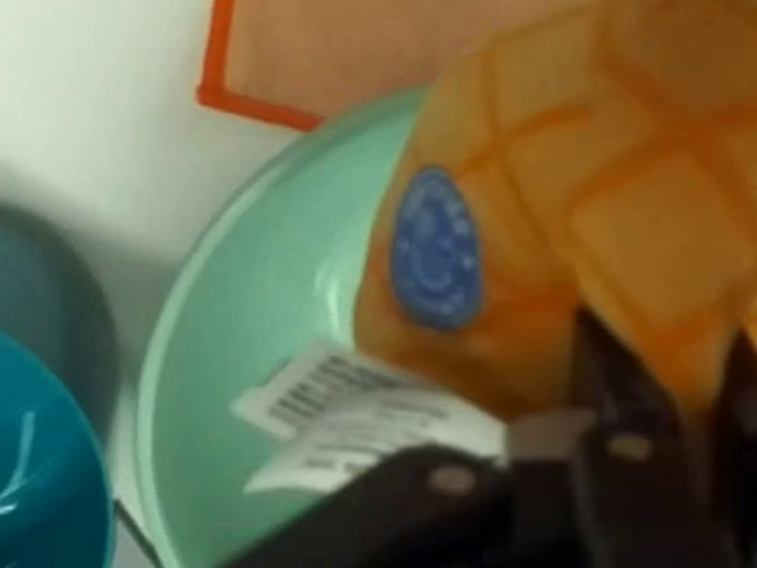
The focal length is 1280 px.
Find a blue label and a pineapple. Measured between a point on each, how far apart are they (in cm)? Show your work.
Blue label: at (434, 248), depth ≈ 17.3 cm
Pineapple: at (672, 169), depth ≈ 15.5 cm
Difference in the image plane ≈ 3.0 cm
Depth difference = 17.3 - 15.5 = 1.8 cm
Total distance = √(difference in the image plane² + depth difference²) = √(3.0² + 1.8²) = 3.5 cm
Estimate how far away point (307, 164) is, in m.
0.285
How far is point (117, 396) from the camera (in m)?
0.349
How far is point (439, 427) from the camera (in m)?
0.175
